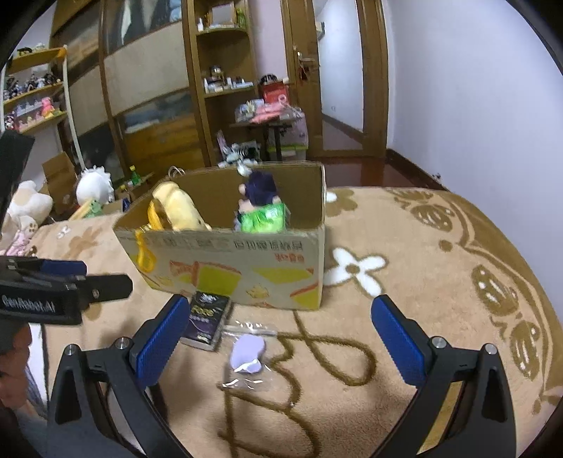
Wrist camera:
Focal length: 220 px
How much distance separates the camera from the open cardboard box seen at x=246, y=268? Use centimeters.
19.7 centimeters
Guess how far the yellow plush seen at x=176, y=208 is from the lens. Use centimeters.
22.4 centimeters
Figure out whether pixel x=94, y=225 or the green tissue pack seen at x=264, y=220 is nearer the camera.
the green tissue pack seen at x=264, y=220
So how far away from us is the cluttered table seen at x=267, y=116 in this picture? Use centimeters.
100.9 centimeters
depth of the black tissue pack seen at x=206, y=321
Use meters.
0.204 meters
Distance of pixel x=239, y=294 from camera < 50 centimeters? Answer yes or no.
yes
